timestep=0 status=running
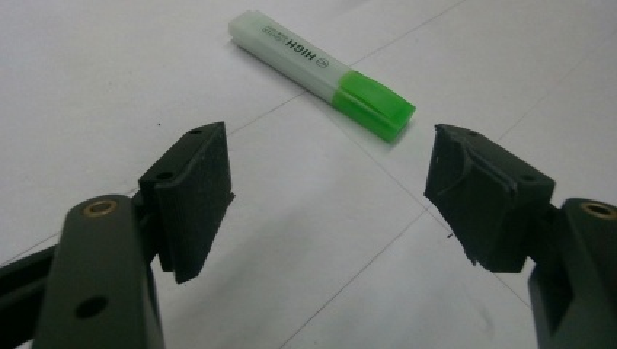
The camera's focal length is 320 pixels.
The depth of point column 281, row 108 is 17.4 cm.
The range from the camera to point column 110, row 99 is 16.7 cm.
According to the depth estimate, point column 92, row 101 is 16.5 cm from the camera.
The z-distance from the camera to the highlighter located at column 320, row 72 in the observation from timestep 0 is 17.2 cm.
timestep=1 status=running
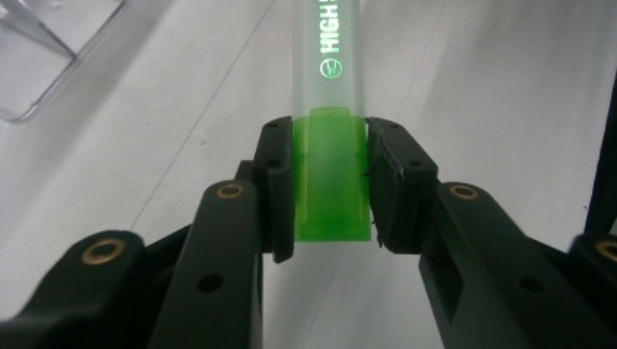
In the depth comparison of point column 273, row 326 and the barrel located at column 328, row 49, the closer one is the barrel located at column 328, row 49.
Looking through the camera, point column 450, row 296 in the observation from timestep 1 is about 7.1 cm away.
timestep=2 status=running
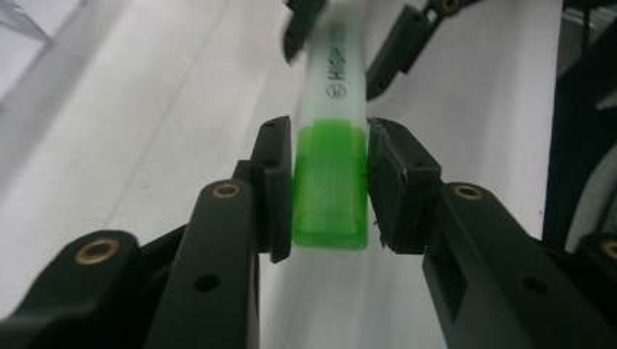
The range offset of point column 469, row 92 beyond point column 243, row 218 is 11.3 cm.
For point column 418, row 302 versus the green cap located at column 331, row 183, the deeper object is point column 418, row 302.
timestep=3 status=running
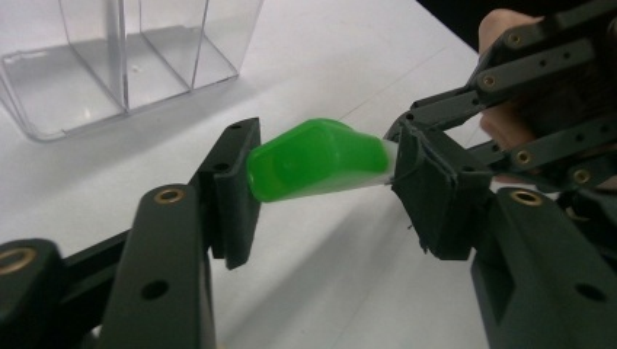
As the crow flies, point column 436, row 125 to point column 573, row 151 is 5.3 cm.
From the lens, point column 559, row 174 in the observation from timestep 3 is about 12.3 cm away.
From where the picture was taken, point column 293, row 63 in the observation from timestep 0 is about 17.6 cm away.
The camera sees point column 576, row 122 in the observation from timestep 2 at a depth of 18.2 cm.
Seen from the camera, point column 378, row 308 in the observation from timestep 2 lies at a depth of 14.2 cm.
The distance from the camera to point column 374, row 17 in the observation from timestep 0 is 22.2 cm.
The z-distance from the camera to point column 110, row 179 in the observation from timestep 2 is 14.7 cm.
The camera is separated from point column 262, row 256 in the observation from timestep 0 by 13.3 cm.
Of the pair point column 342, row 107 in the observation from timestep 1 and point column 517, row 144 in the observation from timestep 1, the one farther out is point column 517, row 144 in the observation from timestep 1.
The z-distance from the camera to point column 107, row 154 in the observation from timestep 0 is 15.0 cm.
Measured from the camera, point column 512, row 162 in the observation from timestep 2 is 17.0 cm away.
